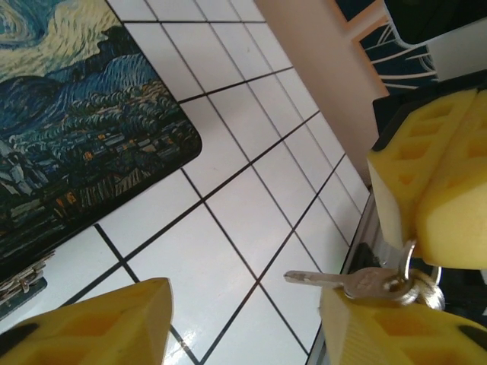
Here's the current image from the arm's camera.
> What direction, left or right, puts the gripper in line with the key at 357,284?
right
